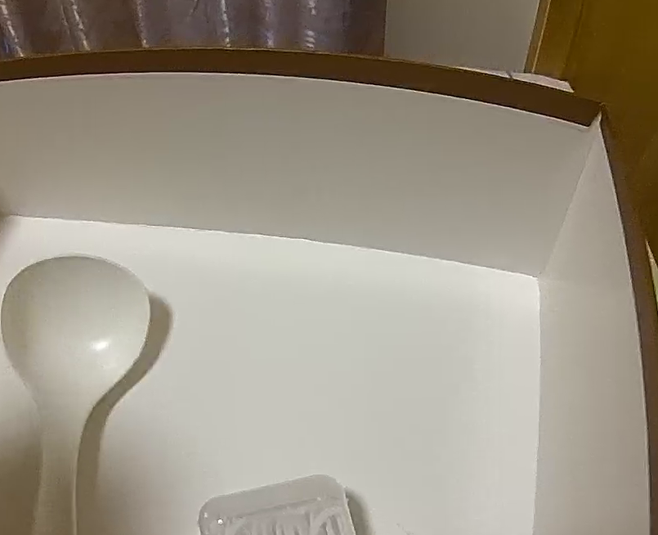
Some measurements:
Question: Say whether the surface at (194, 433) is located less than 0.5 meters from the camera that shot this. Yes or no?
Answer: Yes.

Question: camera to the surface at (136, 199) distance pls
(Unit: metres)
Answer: 0.321 meters.

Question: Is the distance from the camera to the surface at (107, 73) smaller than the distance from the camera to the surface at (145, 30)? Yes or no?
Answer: Yes.

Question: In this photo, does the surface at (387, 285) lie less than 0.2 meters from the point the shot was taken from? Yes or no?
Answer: No.

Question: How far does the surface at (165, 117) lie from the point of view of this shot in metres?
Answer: 0.275 meters.

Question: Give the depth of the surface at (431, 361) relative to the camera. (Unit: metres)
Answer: 0.281 meters.

